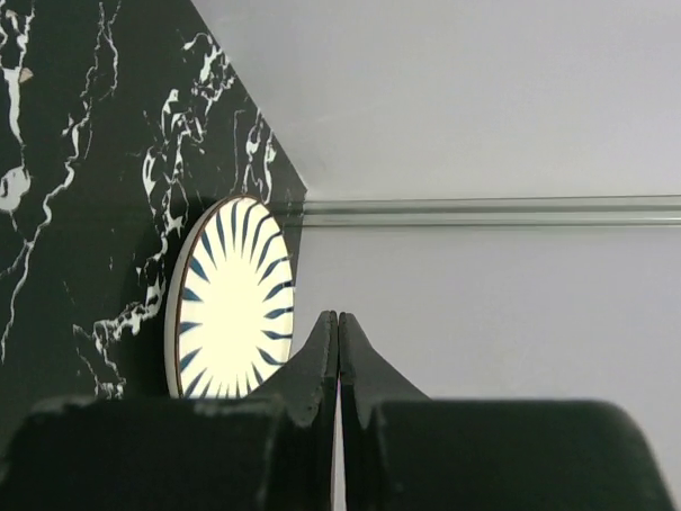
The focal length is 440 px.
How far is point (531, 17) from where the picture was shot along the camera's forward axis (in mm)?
298

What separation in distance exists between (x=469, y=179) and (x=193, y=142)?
1.055 feet

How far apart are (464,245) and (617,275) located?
0.18 m

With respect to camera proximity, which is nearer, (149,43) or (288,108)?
(149,43)

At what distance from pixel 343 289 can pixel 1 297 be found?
0.42 meters

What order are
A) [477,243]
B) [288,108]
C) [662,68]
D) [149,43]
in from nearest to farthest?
[149,43]
[662,68]
[288,108]
[477,243]

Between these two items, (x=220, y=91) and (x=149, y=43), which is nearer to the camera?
(x=149, y=43)

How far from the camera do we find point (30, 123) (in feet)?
0.62

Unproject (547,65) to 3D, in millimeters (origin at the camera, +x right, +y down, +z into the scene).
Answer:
(159, -146, 338)

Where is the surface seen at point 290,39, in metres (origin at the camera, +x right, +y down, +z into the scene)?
(-0.038, -0.165, 0.339)

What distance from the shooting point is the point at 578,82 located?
1.151 ft

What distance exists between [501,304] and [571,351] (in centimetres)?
9.1

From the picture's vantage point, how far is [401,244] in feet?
1.88

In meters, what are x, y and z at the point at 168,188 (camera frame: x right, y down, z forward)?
(-0.111, -0.043, 0.285)

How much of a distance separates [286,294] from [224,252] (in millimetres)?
122

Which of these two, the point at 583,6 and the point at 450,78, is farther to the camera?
the point at 450,78

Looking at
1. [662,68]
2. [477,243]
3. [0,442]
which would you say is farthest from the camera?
[477,243]

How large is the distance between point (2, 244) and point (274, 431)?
19.6 cm

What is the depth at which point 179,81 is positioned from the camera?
0.29 metres

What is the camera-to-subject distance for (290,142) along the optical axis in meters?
0.47

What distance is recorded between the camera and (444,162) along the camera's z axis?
484 mm

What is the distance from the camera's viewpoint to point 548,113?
0.39 metres

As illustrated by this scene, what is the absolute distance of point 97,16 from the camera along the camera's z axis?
0.23 meters
